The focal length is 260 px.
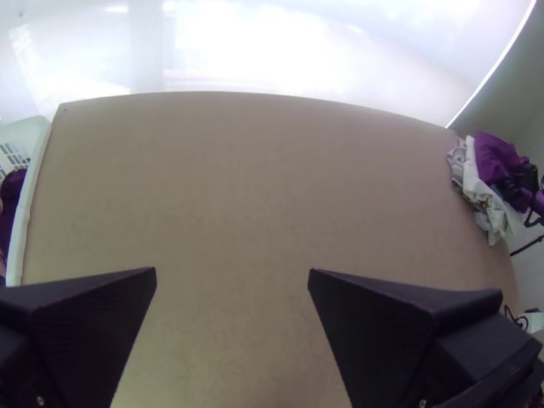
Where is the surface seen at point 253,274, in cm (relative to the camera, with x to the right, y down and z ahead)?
(-2.3, 9.5, 34.2)

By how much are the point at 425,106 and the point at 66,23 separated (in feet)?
4.29

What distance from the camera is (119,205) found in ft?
1.09

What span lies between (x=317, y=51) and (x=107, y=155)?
65.6 cm

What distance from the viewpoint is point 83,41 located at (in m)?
0.45

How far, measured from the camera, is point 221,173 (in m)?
0.41

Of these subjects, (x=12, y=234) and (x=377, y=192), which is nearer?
(x=12, y=234)

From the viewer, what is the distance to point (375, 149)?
21.63 inches

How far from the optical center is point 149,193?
13.97 inches

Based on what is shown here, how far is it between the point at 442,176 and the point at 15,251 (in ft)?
3.01

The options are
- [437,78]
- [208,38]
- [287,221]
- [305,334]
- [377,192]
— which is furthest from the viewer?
[437,78]

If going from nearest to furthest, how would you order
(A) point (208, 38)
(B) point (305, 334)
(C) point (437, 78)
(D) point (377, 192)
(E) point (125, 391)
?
(E) point (125, 391) → (B) point (305, 334) → (D) point (377, 192) → (A) point (208, 38) → (C) point (437, 78)

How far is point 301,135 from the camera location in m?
0.50

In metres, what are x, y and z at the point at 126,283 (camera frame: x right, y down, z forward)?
(-0.049, 0.027, 0.076)

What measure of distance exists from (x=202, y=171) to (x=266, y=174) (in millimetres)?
104

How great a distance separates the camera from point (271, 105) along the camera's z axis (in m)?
0.52

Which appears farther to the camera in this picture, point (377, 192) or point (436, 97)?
point (436, 97)

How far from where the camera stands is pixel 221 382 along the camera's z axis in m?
0.26

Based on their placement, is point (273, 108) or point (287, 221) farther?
point (273, 108)

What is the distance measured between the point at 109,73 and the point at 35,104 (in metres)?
0.30

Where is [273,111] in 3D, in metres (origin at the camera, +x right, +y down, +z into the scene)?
(0.008, -0.190, 0.514)

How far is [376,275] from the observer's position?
39.6cm

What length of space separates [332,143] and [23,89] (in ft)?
2.97
